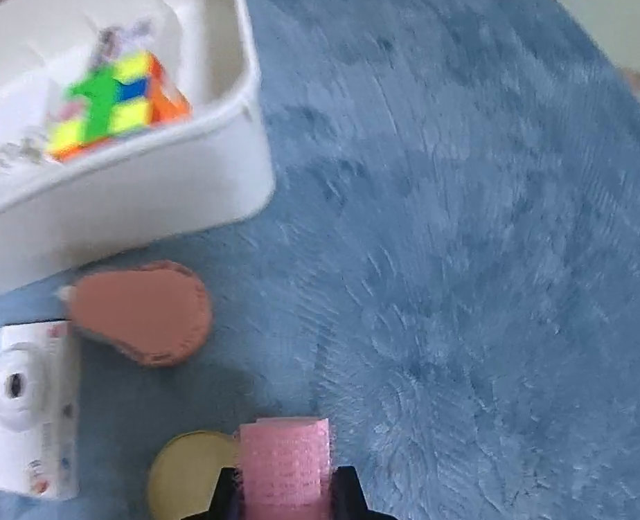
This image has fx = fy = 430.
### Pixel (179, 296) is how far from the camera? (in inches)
7.1 inches

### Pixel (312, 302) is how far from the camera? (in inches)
7.5 inches

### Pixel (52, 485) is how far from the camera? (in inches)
5.9 inches

